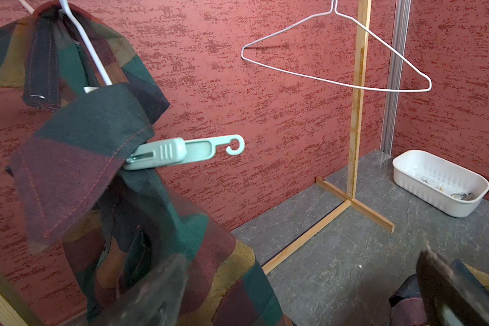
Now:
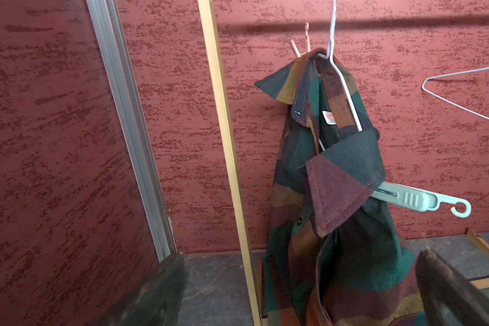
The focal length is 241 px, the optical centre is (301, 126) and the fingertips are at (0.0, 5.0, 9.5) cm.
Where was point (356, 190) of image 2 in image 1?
[98, 166]
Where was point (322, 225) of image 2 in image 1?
[42, 236]
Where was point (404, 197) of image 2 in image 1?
[159, 152]
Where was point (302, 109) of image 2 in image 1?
[47, 90]
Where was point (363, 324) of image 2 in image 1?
[186, 324]
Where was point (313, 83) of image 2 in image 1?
[67, 54]
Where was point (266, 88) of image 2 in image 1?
out of view
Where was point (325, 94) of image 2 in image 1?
[91, 67]
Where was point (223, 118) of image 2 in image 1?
out of view
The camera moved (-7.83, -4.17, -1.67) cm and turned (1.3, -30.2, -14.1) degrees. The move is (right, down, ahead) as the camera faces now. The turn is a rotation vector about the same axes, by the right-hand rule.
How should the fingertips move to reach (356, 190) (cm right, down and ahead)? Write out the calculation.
Same point in image 1: (98, 166)
Lens distortion: small
Without the rotation = (98, 166) rotated by (-1.3, 30.2, 14.1) degrees = (255, 136)
Shift in x = 255 - 356 = -101 px
Pixels from centre = 255 - 301 = -46 px
Depth = (focal length * move right - pixels from centre * move ahead) / shift = (241 * (-7.83) - (-46) * (-1.67)) / (-101) = (-1887.03 - 76.82) / (-101) = -1963.85 / (-101) = 19.4 cm
Right of the camera ≈ 4.5 cm
Down from the camera ≈ 4.8 cm
Offset = (right, down, depth) - fingertips = (4.5, 4.8, 19.4) - (0.0, 5.0, 9.5) = (4.5, -0.2, 9.9) cm
Between the fingers? no
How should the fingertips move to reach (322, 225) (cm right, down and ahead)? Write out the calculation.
Same point in image 1: (42, 236)
Lens distortion: small
Without the rotation = (42, 236) rotated by (-1.3, 30.2, 14.1) degrees = (214, 174)
Shift in x = 214 - 322 = -108 px
Pixels from centre = 214 - 301 = -87 px
Depth = (focal length * move right - pixels from centre * move ahead) / shift = (241 * (-7.83) - (-87) * (-1.67)) / (-108) = (-1887.03 - 145.29) / (-108) = -2032.32 / (-108) = 18.8 cm
Right of the camera ≈ 1.7 cm
Down from the camera ≈ 7.3 cm
Offset = (right, down, depth) - fingertips = (1.7, 7.3, 18.8) - (0.0, 5.0, 9.5) = (1.7, 2.3, 9.3) cm
Between the fingers? no
